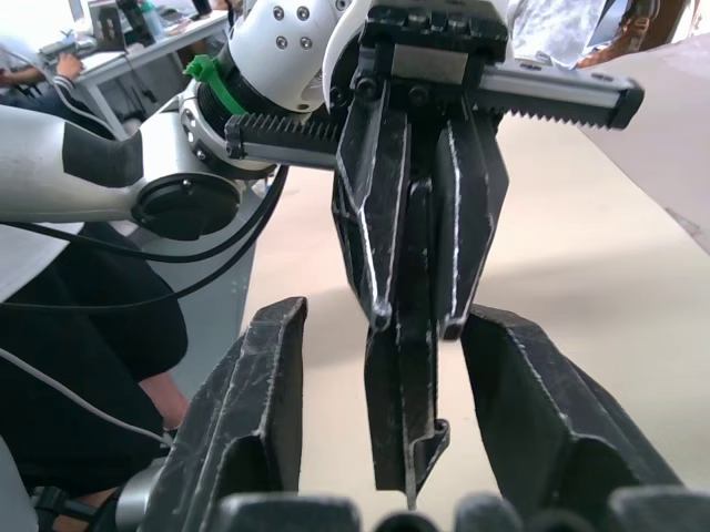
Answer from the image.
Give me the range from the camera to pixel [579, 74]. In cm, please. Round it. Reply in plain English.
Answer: In this image, the depth of pixel [579, 74] is roughly 11 cm.
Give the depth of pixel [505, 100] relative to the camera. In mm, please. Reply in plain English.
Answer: From where the picture was taken, pixel [505, 100] is about 109 mm away.
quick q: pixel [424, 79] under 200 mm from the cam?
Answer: Yes.
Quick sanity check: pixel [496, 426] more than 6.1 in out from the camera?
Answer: No.
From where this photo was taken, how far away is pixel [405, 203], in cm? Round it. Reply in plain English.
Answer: Measured from the camera, pixel [405, 203] is 9 cm away.
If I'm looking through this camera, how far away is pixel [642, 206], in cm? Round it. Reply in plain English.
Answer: Pixel [642, 206] lies at roughly 38 cm from the camera.
